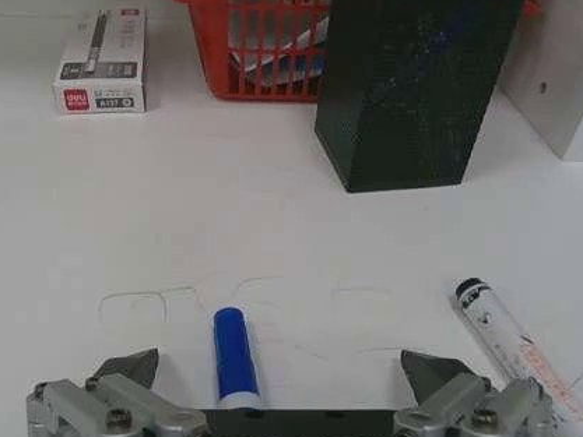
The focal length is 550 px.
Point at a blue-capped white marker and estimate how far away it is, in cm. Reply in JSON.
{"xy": [238, 387], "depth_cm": 19.5}
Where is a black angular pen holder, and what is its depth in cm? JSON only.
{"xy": [415, 59], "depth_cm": 26.4}
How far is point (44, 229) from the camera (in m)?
0.278
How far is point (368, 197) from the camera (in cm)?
31.1
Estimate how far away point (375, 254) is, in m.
0.275
